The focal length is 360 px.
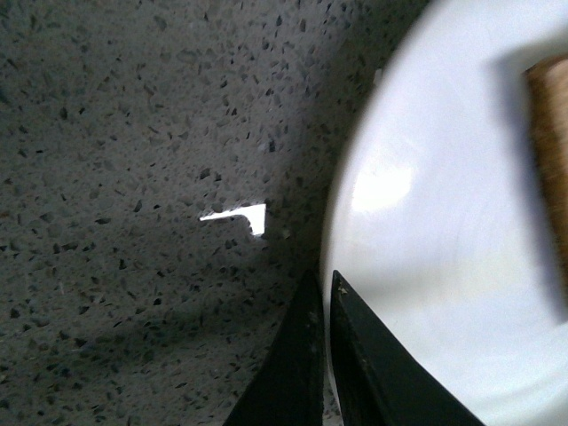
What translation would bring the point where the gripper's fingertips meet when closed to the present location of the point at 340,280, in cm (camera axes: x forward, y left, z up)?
(-1.0, -0.4, 0.2)

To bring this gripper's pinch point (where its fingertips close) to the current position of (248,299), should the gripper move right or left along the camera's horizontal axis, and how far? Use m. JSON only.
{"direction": "left", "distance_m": 0.020}

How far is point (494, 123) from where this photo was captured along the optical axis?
4.23 inches

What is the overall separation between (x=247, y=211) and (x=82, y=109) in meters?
0.045

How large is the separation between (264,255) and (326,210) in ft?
0.070

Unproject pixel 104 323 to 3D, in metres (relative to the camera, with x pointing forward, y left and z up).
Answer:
(0.087, 0.044, -0.026)

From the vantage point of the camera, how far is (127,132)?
81 mm

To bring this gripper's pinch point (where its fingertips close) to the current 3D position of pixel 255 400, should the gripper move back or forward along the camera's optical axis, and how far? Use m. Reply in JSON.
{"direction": "back", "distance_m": 0.043}

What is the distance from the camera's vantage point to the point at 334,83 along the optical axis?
9.7cm

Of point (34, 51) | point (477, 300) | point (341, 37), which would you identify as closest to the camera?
point (34, 51)

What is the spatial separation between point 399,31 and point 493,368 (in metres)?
0.119

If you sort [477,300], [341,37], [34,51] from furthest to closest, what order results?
[477,300]
[341,37]
[34,51]

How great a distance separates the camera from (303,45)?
92mm

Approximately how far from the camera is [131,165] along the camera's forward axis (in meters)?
0.083

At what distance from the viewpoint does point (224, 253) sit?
94mm

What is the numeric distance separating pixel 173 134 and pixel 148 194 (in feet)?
0.052

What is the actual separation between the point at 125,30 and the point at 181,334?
7.5 centimetres

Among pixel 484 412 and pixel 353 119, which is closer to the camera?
pixel 353 119

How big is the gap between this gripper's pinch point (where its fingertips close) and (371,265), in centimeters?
1.6

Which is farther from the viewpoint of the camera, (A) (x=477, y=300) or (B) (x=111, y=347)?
(A) (x=477, y=300)

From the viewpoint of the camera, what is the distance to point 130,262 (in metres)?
0.087

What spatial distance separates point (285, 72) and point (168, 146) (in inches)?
1.41

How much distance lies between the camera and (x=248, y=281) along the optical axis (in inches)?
3.85

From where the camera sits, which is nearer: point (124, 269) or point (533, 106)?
point (124, 269)

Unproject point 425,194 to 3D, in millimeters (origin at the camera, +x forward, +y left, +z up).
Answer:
(105, -42, 7)

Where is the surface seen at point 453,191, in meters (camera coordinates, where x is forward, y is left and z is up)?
(0.107, -0.051, 0.008)

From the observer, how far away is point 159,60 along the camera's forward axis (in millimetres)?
81
